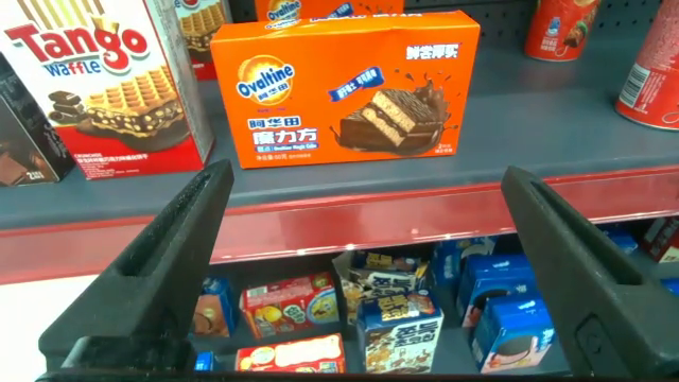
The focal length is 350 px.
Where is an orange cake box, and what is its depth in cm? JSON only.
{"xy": [345, 86], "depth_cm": 24.3}
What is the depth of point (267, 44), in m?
0.224
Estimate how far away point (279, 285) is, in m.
0.582
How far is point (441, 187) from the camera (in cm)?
26.4
